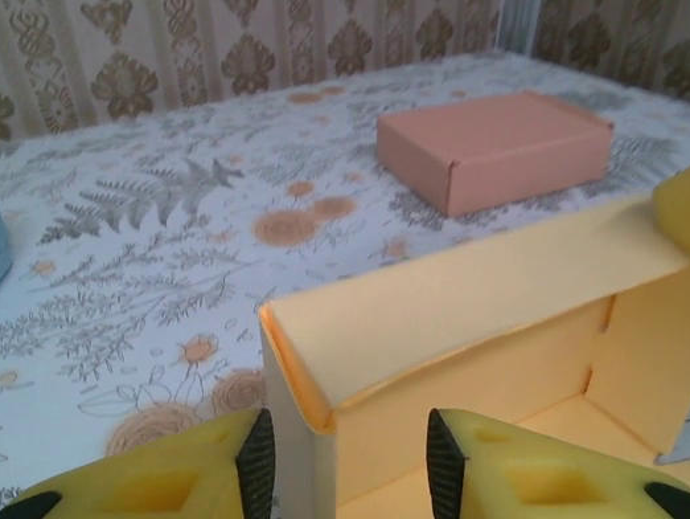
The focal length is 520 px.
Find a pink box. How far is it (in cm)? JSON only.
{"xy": [481, 154], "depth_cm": 35.2}
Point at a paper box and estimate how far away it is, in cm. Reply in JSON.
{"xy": [575, 329], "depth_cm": 20.6}
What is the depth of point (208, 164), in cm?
43.8
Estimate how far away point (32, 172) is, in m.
0.43
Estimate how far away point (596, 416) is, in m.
0.23
